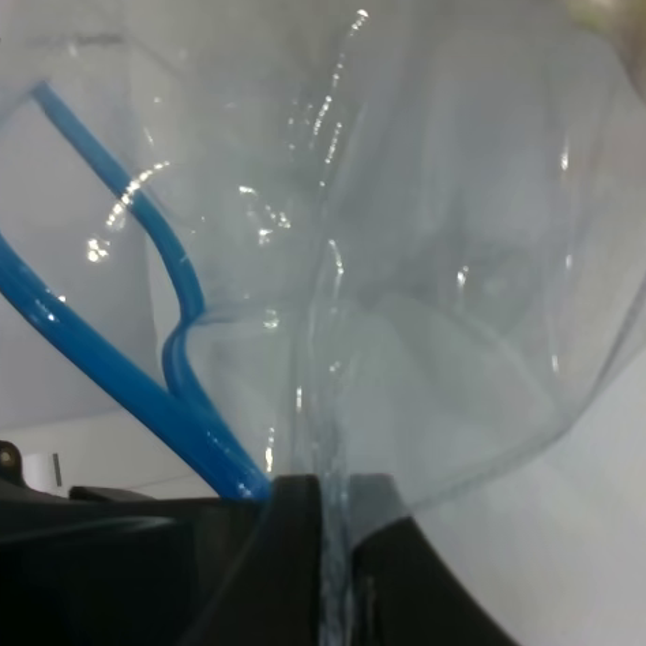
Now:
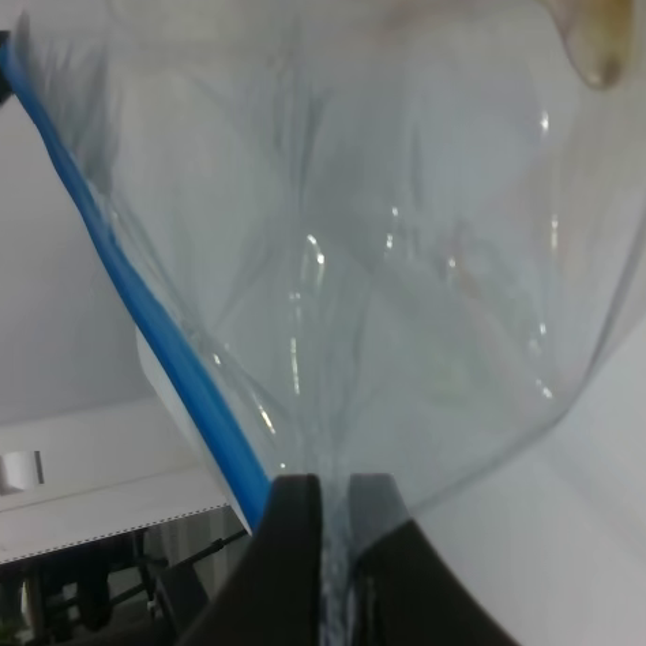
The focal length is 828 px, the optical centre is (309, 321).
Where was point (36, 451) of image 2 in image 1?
[54, 454]
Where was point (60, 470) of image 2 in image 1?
[78, 473]
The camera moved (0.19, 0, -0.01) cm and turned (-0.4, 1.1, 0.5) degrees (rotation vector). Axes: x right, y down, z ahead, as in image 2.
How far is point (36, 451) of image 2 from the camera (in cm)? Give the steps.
Same point in image 1: (54, 454)
Lens distortion: small
Corrected for the turn = (54, 454) rotated by (0.4, -1.1, -0.5) degrees = (38, 451)
Parallax in x = 38 − 36 = 2 px, too small to triangulate
Estimated depth ≈ 106.6 cm
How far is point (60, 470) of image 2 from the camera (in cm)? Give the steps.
Same point in image 1: (78, 473)
Lens distortion: small
Corrected for the turn = (78, 473) rotated by (0.4, -1.1, -0.5) degrees = (62, 470)
Parallax in x = 62 − 60 = 2 px, too small to triangulate
Estimated depth ≈ 109.6 cm
